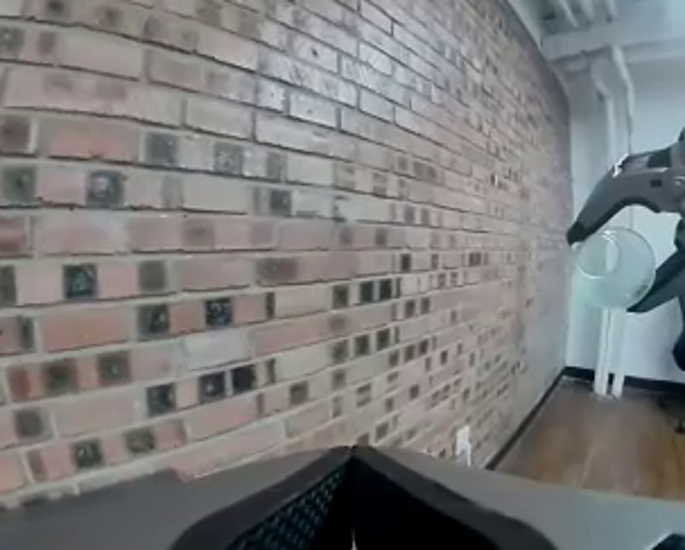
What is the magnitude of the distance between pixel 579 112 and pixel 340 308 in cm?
287.4

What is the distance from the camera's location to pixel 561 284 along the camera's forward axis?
7.240ft

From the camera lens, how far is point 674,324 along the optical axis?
1831 millimetres

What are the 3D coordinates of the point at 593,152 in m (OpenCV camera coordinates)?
(2.003, -0.980, 2.255)

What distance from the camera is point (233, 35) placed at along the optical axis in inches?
19.01

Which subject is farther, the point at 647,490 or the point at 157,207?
the point at 647,490

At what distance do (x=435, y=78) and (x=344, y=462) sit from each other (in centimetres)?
105.2

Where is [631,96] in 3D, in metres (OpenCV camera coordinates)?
(2.031, -1.264, 1.779)

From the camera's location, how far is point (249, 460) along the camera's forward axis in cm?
56.5

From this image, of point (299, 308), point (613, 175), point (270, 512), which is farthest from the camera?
point (299, 308)

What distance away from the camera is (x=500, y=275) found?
130.2 cm

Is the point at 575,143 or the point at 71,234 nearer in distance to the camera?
the point at 71,234

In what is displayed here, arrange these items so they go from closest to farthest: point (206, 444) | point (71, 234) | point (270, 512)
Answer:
point (270, 512), point (71, 234), point (206, 444)

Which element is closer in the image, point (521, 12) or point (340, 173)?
point (340, 173)

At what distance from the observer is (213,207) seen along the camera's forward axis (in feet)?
1.634

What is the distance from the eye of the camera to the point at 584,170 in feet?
7.614

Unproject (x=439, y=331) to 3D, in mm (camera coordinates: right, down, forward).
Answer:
(288, 169, 984)

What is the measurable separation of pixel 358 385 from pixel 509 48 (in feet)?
5.352

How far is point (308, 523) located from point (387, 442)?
0.867 meters

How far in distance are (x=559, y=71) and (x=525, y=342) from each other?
75.79 inches

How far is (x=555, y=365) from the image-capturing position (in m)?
2.261

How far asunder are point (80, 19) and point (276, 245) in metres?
0.453

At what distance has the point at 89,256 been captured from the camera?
384 mm
